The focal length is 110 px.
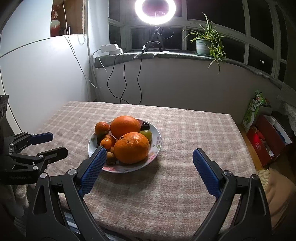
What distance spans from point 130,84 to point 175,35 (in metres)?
0.970

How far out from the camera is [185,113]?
0.407 meters

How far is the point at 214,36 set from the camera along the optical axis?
1.572 feet

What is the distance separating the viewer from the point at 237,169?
194 millimetres

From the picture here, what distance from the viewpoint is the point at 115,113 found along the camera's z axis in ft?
1.370

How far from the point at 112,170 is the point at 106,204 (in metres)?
0.074

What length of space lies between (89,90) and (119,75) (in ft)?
0.881

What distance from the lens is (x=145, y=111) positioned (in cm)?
42.6

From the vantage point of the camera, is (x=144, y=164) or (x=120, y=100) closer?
(x=144, y=164)

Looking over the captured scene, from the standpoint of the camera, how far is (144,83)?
68.6cm

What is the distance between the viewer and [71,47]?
0.469 meters

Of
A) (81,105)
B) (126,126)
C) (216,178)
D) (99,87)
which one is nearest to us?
(216,178)

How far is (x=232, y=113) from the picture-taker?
67.2 cm

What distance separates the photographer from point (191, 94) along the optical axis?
26.30 inches

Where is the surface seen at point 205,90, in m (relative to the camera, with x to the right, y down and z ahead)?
(0.352, -0.167, 0.635)

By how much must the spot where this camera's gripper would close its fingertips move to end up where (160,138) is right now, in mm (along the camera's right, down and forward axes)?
(26, 15, 132)

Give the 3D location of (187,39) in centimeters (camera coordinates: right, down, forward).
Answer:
(44.7, -90.8, 105.8)

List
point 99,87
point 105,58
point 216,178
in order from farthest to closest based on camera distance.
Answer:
point 99,87, point 105,58, point 216,178

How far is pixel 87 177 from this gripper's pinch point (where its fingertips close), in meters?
0.078

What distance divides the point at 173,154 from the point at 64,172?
0.915 ft

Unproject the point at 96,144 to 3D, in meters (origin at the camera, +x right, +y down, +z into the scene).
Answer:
(-0.132, 0.068, 0.259)

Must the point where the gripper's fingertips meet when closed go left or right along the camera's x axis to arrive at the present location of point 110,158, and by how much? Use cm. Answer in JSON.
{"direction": "left", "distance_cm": 7.9}

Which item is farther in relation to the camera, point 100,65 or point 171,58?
point 100,65

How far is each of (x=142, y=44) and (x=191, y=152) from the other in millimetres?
1421

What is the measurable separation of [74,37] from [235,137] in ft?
3.069

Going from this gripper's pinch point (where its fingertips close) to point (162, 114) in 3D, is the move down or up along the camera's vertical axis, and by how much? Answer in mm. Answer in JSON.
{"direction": "up", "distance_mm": 47}
